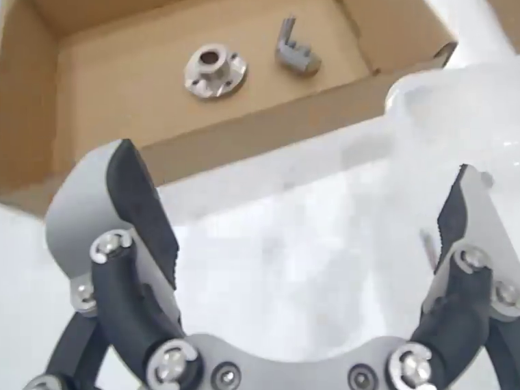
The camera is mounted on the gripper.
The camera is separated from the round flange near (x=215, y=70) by 27.2 cm.
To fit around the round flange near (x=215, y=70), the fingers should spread 4.8 cm.
